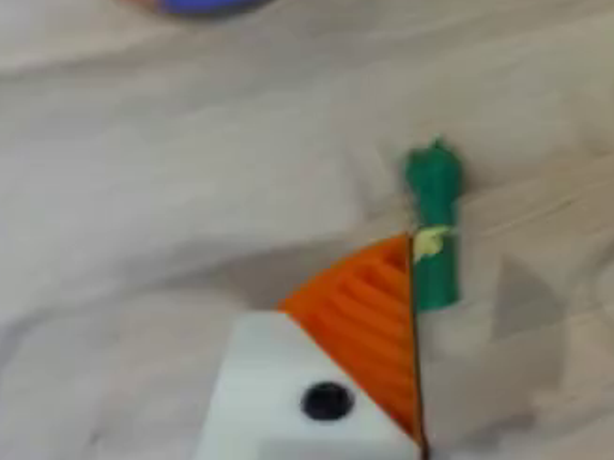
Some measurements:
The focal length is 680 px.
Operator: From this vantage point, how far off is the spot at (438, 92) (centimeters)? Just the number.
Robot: 41.7
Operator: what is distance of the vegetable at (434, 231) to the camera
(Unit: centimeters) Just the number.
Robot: 38.2
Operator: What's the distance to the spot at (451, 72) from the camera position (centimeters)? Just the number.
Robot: 42.0
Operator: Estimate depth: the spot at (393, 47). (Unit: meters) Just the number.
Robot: 0.420
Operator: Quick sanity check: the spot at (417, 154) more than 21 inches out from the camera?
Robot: no
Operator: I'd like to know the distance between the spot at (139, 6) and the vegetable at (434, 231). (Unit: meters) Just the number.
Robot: 0.214
